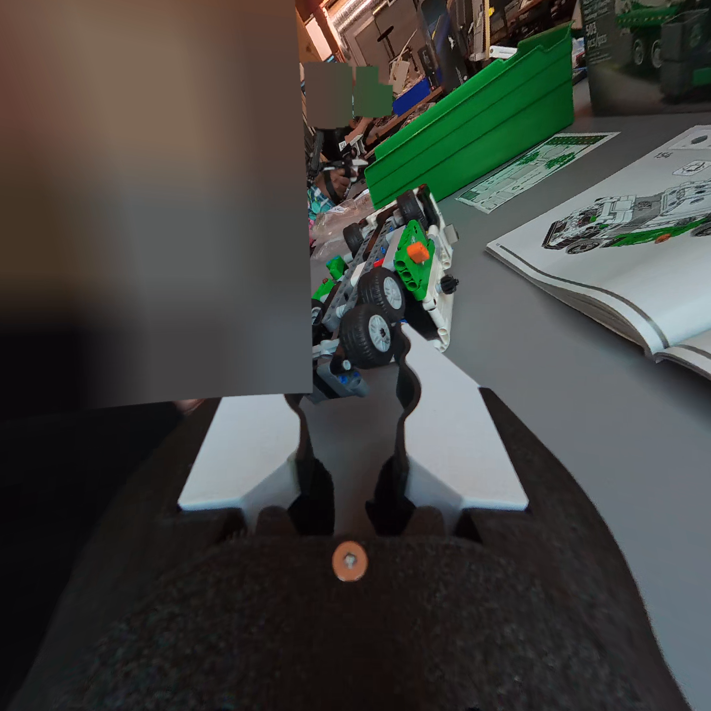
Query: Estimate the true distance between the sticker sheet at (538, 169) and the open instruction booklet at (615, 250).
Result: 23.8 cm
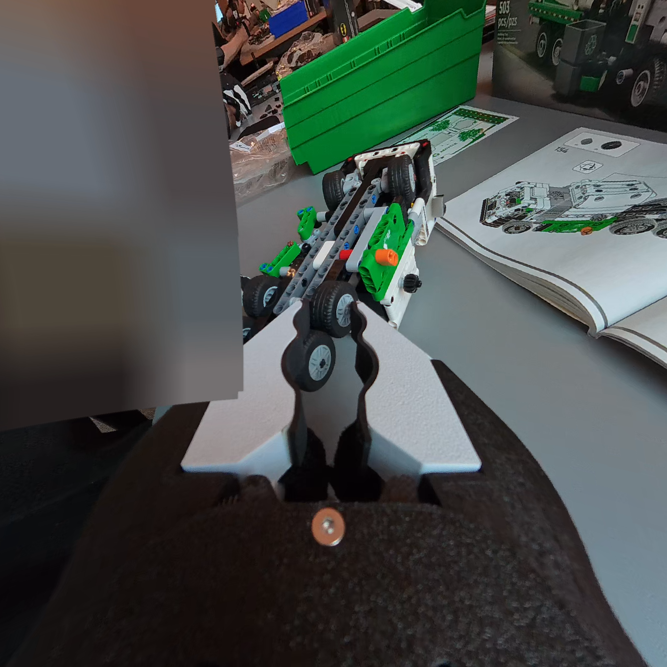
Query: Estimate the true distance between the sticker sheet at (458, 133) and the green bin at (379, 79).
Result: 12.9 cm
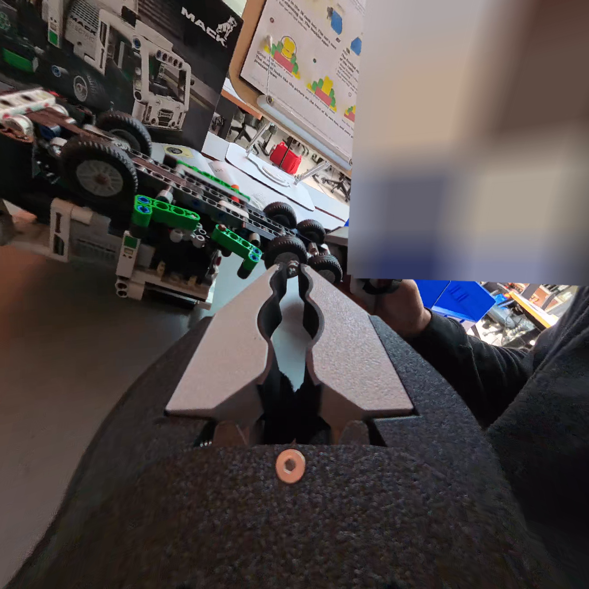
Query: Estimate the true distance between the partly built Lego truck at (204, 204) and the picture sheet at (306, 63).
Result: 45.5 cm
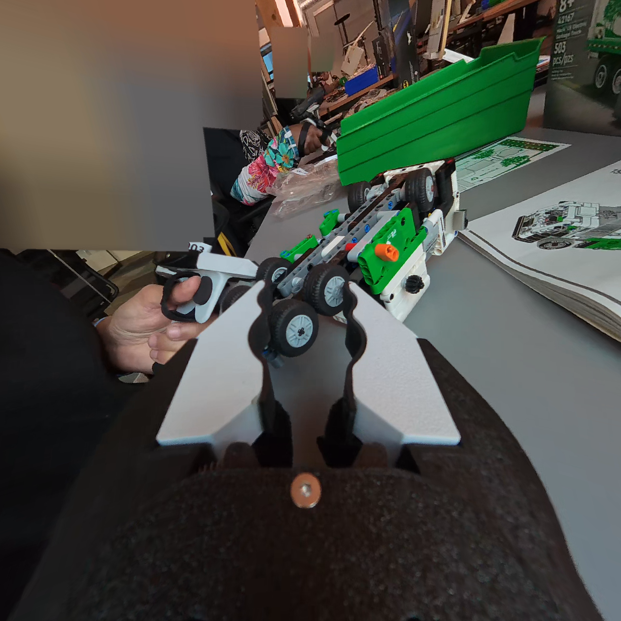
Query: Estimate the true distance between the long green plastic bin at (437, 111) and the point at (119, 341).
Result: 52.0 cm
